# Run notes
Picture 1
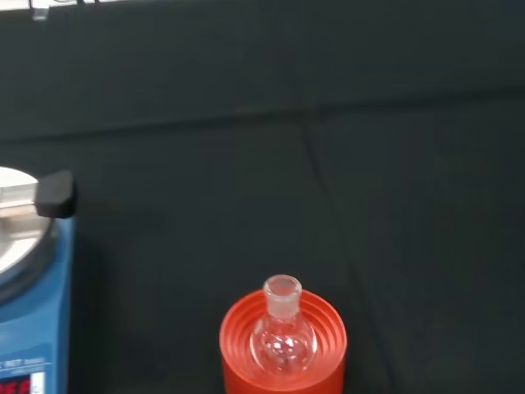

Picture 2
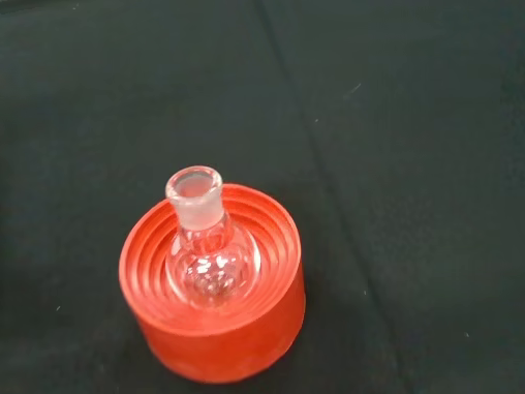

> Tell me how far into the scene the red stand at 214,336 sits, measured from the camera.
0.297 metres
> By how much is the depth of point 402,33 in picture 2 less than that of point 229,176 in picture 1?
0.184 metres
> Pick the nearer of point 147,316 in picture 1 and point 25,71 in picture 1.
Point 147,316 in picture 1
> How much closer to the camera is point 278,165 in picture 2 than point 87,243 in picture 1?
0.186 metres
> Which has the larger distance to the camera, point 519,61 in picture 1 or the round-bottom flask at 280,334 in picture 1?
Point 519,61 in picture 1
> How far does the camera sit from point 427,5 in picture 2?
0.511 metres
